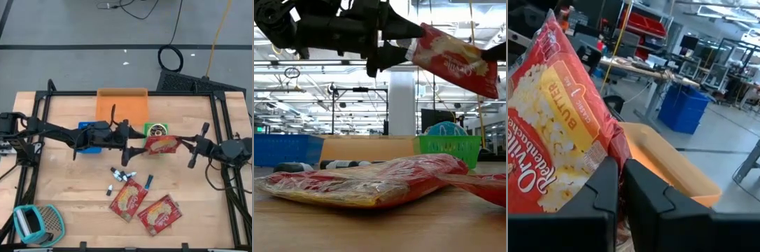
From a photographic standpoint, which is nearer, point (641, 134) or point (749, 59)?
point (641, 134)

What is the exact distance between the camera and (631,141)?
0.588 m

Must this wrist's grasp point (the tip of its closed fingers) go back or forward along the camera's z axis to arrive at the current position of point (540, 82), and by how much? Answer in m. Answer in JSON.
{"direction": "forward", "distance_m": 0.028}

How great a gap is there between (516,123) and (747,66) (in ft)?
20.187

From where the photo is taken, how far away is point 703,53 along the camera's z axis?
537.0cm

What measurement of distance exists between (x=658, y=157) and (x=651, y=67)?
7.933ft

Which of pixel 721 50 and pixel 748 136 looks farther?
pixel 721 50

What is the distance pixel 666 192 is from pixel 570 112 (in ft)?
0.239

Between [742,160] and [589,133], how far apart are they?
143.03 inches

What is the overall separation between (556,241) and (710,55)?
5850 mm

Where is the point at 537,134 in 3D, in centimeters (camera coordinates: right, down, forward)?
(-5.9, 0.5, 13.0)

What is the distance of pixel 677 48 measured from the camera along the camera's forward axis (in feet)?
17.235

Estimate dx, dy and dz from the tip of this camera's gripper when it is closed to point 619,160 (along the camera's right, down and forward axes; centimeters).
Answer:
(0.1, -0.4, -0.8)

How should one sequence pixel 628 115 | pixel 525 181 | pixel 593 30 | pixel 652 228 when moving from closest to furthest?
pixel 652 228, pixel 525 181, pixel 593 30, pixel 628 115

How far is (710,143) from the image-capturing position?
136.95 inches

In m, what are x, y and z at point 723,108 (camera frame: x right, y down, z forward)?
(2.038, -0.411, 5.626)

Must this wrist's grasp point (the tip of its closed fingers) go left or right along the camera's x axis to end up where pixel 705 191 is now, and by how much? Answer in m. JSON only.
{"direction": "right", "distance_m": 0.137}

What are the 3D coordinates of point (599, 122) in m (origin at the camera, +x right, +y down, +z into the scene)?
(-0.018, -0.002, 0.113)

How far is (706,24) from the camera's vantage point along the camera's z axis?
5.332m

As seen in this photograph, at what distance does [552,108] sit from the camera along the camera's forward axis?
0.418 feet

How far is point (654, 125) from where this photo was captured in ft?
10.718

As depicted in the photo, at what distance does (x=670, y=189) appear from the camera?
0.244ft

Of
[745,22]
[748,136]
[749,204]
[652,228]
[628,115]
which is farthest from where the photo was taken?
[745,22]

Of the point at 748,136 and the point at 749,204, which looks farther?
the point at 748,136

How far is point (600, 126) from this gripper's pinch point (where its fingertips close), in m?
0.021

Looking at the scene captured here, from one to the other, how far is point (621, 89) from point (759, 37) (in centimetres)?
342.1

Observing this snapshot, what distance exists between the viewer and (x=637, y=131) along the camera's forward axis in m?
0.584
